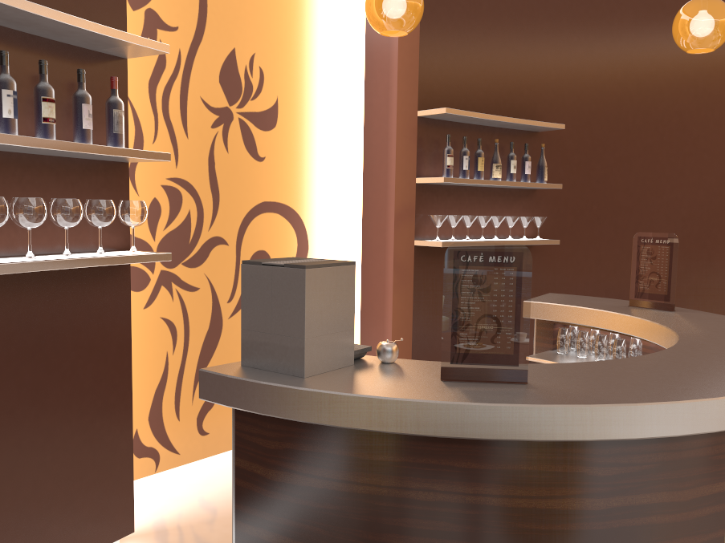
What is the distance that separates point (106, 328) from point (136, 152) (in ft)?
2.57

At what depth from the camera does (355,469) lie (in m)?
2.02

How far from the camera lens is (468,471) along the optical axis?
1.95 metres

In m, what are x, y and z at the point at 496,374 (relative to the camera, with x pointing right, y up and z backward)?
(0.40, -0.31, -2.12)

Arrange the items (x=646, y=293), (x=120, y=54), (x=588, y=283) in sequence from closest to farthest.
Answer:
(x=120, y=54), (x=646, y=293), (x=588, y=283)

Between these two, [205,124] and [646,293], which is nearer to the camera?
[646,293]

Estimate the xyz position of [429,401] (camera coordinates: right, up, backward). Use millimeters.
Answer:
(178, -348, -1901)

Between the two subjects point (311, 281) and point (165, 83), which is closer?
point (311, 281)

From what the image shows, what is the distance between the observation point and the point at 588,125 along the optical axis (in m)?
5.83

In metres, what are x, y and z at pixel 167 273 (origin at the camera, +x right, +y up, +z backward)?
(-1.17, -0.01, -4.25)

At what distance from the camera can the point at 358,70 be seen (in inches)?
214

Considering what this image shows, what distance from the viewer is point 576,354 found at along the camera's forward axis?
401 centimetres

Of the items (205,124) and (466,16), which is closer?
(205,124)

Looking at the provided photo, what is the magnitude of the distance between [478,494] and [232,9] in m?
3.59

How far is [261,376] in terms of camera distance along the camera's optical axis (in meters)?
2.14

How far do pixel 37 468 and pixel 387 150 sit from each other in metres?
3.90

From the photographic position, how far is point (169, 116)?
13.8 ft

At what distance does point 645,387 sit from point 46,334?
7.23 ft

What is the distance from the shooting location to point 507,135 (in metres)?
5.39

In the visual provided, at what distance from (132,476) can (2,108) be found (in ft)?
5.63

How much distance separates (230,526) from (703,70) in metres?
5.47

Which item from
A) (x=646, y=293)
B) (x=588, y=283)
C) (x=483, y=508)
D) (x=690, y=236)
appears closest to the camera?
(x=483, y=508)

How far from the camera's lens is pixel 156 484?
4108 mm
